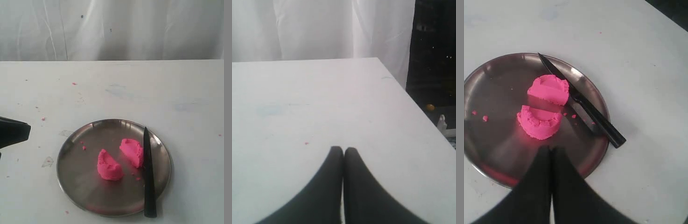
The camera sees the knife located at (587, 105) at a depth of 40.0 cm.
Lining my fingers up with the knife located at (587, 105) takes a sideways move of 6.4 cm to the right.
